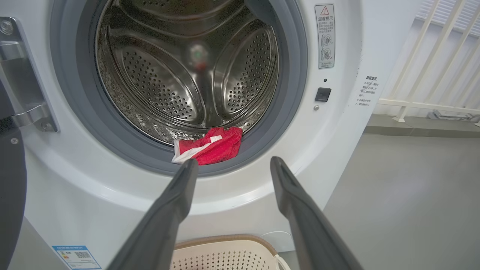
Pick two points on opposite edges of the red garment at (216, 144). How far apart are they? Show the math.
Actual size ≈ 12.2 cm
Edge pixels: (174, 151), (240, 141)
Size in pixels = sqrt((240 - 174)^2 + (151 - 141)^2) = 67 px
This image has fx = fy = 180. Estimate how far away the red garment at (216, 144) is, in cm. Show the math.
Depth = focal length * actual size / size in pixels = 180 * 12.2 / 67 = 32.8 cm
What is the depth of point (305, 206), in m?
0.072
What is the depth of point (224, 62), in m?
0.554
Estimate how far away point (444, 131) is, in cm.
141.1
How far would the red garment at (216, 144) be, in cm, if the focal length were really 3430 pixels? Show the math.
Depth = focal length * actual size / size in pixels = 3430 * 12.2 / 67 = 624.6 cm
